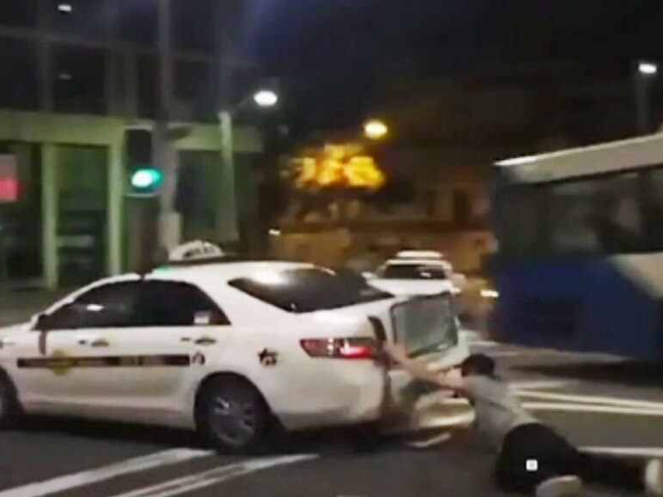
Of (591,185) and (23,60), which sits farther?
(23,60)

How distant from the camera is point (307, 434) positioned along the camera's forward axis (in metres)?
13.7

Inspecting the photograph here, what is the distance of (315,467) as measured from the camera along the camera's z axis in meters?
12.3

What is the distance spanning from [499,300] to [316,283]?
7.14 m

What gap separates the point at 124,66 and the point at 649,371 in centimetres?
2898

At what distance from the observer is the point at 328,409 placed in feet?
41.3

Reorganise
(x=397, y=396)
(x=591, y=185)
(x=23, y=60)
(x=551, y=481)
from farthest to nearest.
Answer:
(x=23, y=60) > (x=591, y=185) > (x=397, y=396) > (x=551, y=481)

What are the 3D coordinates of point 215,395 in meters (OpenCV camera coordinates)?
(-0.89, 1.13, 13.06)

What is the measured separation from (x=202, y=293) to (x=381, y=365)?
1.67 metres

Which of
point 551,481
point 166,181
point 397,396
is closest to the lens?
point 551,481

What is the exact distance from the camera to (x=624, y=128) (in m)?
58.6

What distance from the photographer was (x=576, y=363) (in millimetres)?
21358

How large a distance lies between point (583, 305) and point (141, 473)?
8.06 meters

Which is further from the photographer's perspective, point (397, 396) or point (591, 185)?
point (591, 185)

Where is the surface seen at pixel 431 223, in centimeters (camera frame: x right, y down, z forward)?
(303, -76, 5147)

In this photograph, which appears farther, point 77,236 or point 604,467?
point 77,236

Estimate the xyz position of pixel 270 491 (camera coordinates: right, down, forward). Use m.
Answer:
(-0.40, 1.61, 11.30)

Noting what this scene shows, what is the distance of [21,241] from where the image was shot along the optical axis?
1737 inches

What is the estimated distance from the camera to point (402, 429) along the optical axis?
13.5m

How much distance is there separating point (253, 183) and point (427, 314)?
125 ft

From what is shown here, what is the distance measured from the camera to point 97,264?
45.6 metres

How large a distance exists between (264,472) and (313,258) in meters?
33.4

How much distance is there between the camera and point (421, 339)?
1326 cm
